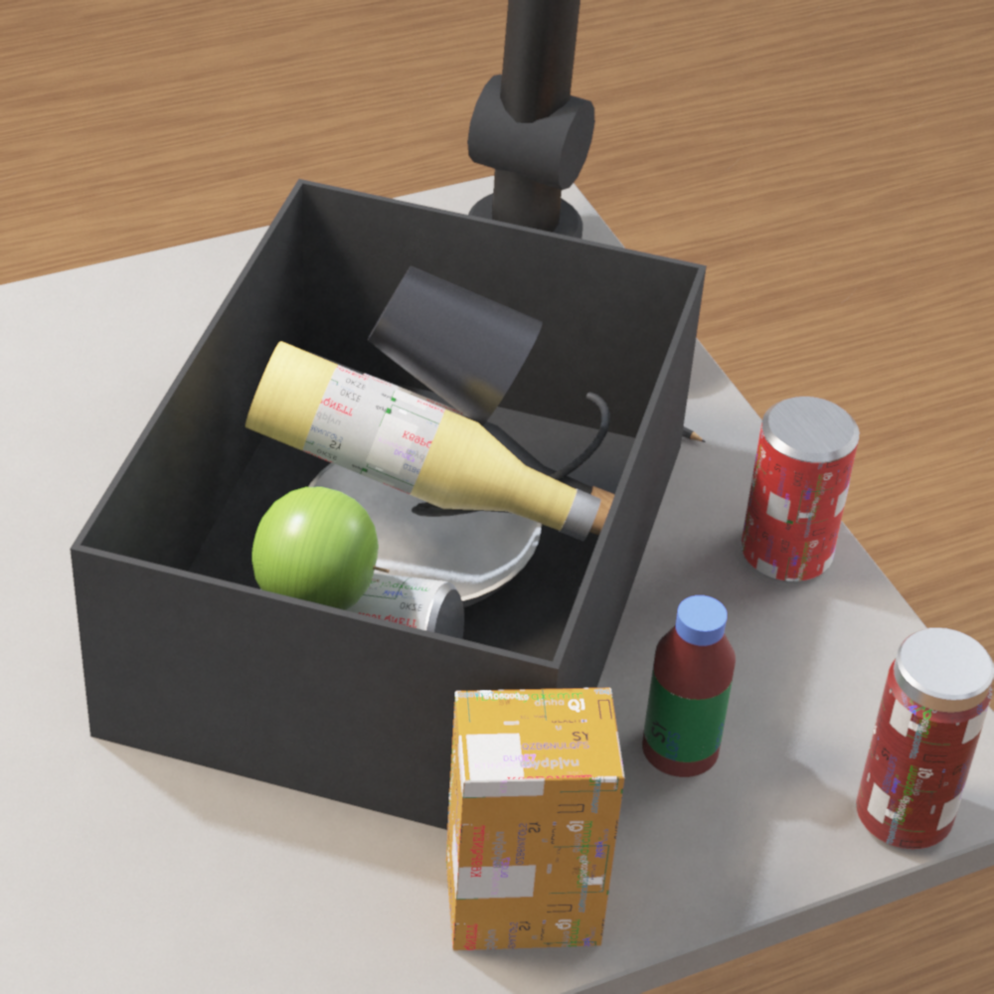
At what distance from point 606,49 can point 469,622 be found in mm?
2031

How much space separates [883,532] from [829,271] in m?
0.502

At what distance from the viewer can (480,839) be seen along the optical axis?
50.37 inches

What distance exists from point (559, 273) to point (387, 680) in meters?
0.396

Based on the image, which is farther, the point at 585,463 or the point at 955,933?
the point at 955,933

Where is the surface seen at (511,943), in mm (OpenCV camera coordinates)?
(9, 266, 1350)

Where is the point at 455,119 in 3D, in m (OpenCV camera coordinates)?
(-0.059, -0.543, 3.260)

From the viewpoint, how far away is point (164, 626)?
4.477ft

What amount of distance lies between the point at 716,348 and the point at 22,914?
1.713 m

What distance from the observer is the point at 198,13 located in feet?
11.264

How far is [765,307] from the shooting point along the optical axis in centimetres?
297.8

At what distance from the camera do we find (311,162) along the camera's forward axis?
316.5 cm

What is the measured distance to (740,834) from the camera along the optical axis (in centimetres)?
142.7

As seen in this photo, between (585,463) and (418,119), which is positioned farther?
(418,119)

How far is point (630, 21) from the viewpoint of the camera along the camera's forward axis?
11.417ft

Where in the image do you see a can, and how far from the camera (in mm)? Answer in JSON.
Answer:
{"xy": [798, 488], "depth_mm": 1528}

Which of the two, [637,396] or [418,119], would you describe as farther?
[418,119]

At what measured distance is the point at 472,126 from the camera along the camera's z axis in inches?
69.05
